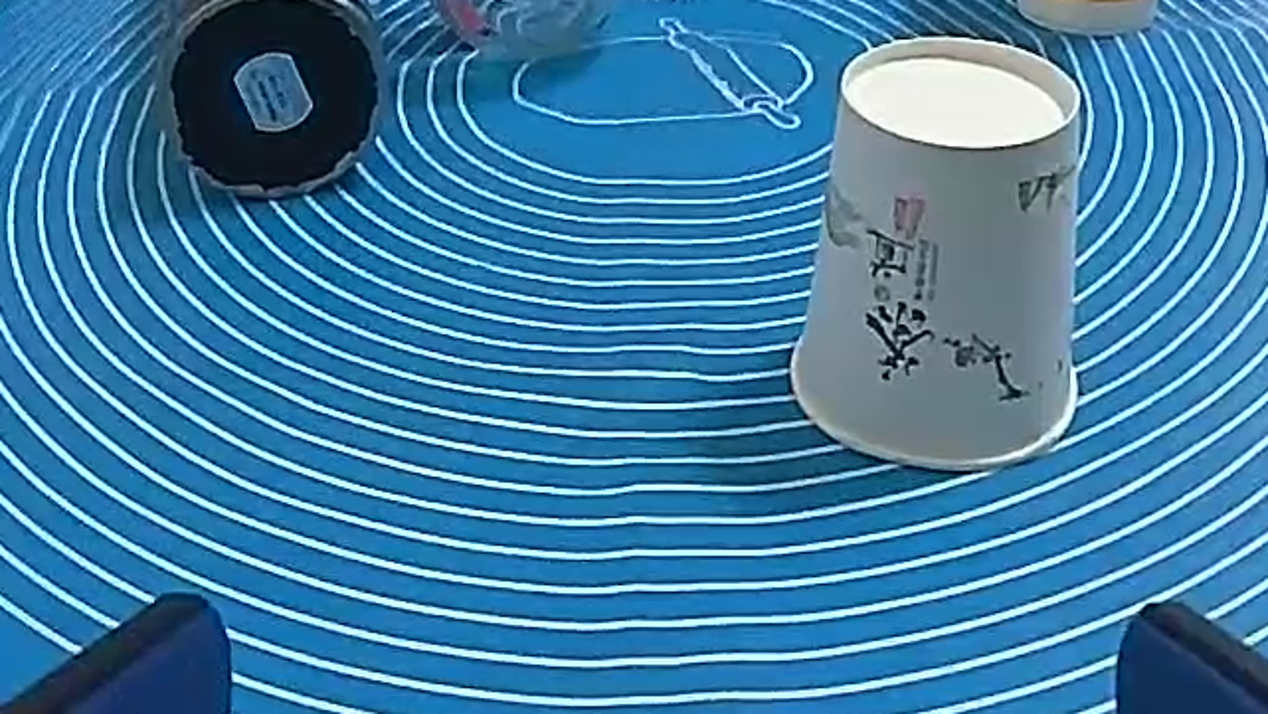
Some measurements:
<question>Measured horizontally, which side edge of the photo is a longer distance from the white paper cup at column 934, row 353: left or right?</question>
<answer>left</answer>
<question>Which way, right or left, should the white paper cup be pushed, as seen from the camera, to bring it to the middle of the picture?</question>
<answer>left</answer>
